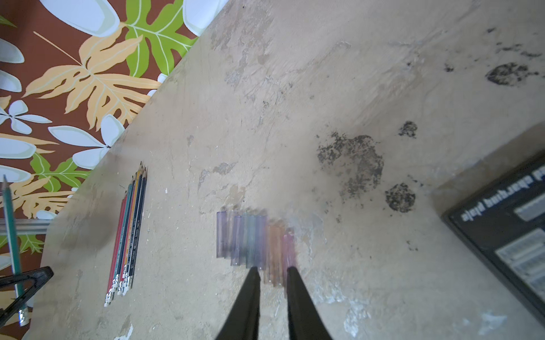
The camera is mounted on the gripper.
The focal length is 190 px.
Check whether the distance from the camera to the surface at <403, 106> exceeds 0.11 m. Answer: Yep
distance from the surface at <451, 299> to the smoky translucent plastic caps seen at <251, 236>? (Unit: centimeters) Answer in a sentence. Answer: The real-world distance between the surface at <451, 299> and the smoky translucent plastic caps seen at <251, 236> is approximately 15.2 cm.
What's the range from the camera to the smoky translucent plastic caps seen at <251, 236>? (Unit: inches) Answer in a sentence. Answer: The smoky translucent plastic caps seen at <251, 236> has a depth from the camera of 7.7 in.
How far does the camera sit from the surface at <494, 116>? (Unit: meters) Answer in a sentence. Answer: The camera sees the surface at <494, 116> at a depth of 0.120 m.
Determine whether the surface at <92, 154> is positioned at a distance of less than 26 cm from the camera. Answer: Nope
